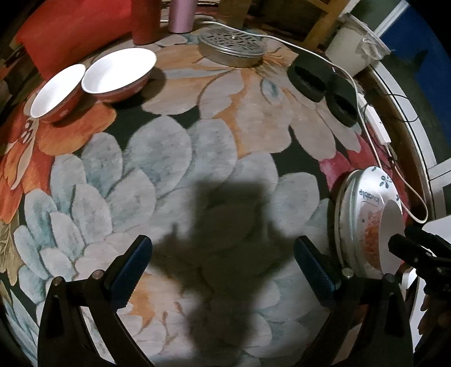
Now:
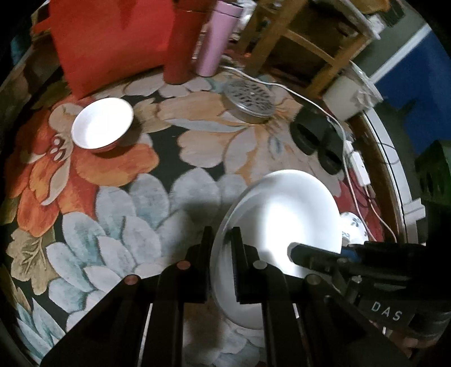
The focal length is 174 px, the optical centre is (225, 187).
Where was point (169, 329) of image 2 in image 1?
on the gripper
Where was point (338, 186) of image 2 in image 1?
[357, 140]
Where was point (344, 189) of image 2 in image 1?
[363, 144]
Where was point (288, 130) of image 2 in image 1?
[285, 75]
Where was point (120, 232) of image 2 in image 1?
[70, 205]
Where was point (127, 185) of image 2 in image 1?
[80, 149]
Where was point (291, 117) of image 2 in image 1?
[288, 63]
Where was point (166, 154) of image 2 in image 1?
[126, 108]
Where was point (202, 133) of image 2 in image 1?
[171, 80]
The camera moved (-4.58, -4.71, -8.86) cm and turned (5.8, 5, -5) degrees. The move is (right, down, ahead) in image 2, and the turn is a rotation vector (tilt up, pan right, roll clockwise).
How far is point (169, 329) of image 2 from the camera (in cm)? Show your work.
Same point in image 1: it moves with the camera, so can't triangulate
Estimated depth: about 4.0 cm
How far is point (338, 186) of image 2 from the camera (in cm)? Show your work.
Same point in image 1: (357, 140)
Lens distortion: too large to triangulate
Estimated depth: about 43.4 cm
